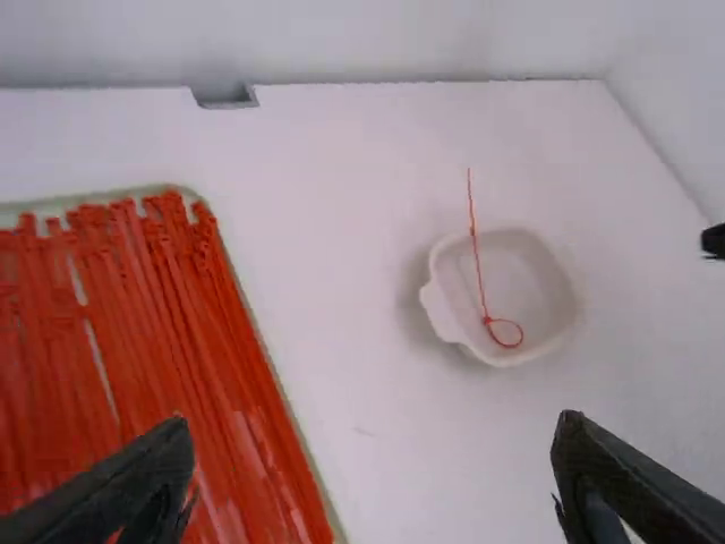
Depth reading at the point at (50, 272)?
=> 0.313 m
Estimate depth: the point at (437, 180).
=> 0.546 m
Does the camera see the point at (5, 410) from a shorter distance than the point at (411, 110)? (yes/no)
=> yes
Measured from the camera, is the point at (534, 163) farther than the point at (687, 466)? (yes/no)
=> yes
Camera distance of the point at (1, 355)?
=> 0.279 m
